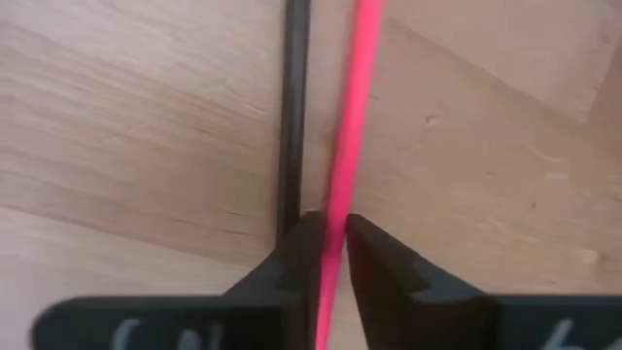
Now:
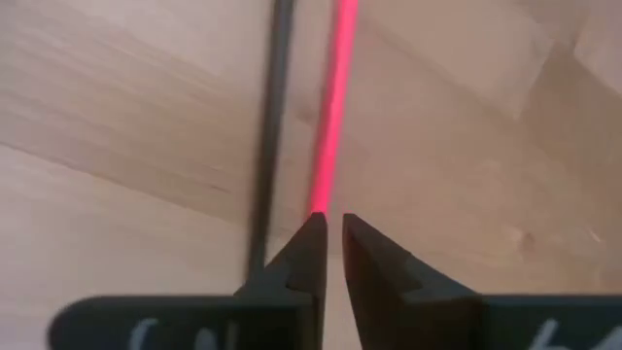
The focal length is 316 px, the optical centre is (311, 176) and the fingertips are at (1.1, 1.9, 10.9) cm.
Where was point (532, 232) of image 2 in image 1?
[607, 254]
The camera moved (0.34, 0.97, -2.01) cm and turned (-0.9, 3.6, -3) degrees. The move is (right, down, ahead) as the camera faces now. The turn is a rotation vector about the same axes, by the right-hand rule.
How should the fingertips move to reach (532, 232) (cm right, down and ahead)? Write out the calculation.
Same point in image 1: (607, 254)
Lens distortion: small
Without the rotation = (607, 254) rotated by (0.9, -3.6, 3) degrees = (567, 259)
Shift in x = 567 - 532 = 35 px
Pixels from centre = 567 - 311 = 256 px
Depth = (focal length * move right - pixels from centre * move ahead) / shift = (316 * 0.34 - 256 * (-2.01)) / 35 = (107.44 - (-514.56)) / 35 = 622 / 35 = 17.8 cm
Right of the camera: about 12.6 cm
Down from the camera: about 3.2 cm
Offset = (right, down, depth) - fingertips = (12.6, 3.2, 17.8) - (1.1, 1.9, 10.9) = (11.5, 1.3, 6.9) cm
Is that point where the fingertips would close? no
